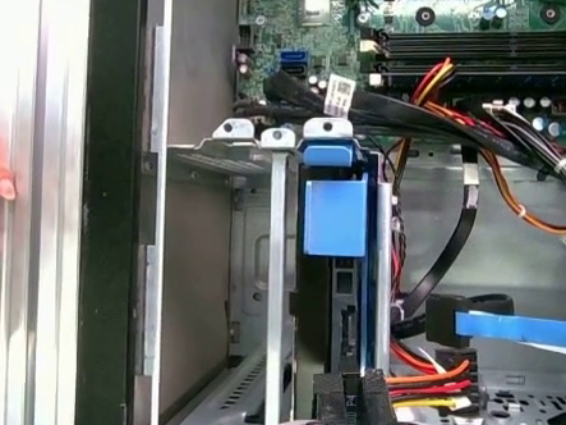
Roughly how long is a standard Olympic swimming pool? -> An Olympic swimming pool is 50 metres long.
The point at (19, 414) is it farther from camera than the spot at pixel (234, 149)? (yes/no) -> yes
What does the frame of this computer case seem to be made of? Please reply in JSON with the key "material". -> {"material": "metal"}
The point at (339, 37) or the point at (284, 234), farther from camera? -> the point at (339, 37)
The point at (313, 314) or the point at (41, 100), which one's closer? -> the point at (313, 314)
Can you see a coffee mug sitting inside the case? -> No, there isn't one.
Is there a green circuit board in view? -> Yes, there is.
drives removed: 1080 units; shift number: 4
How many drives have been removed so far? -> So far, 1080 units have been removed.
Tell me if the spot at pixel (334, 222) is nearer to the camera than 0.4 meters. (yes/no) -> yes
